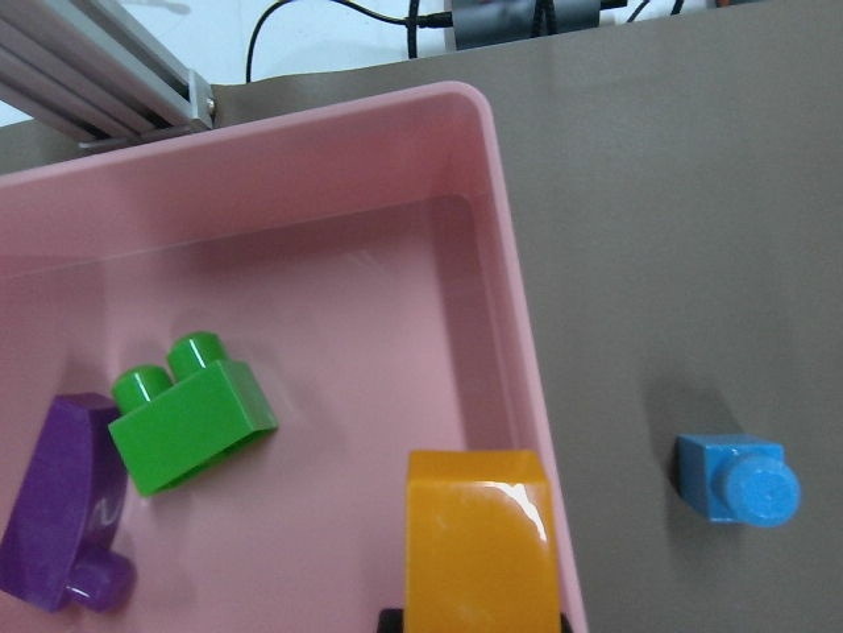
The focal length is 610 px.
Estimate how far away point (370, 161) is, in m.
0.25
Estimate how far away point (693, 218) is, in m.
0.30
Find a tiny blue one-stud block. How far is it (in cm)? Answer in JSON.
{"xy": [738, 482], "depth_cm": 24.8}
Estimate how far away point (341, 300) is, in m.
0.31
